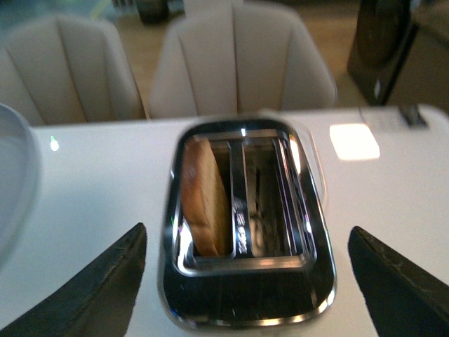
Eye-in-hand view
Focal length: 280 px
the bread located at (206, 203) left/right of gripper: left
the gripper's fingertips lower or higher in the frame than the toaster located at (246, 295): higher
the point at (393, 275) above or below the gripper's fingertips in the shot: below
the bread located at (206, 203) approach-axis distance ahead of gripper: 11.6 cm
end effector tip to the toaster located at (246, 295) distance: 13.3 cm
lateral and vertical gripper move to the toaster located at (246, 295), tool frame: right by 0.9 cm, down by 11.8 cm
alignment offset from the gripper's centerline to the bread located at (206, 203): left by 2.4 cm, down by 7.3 cm
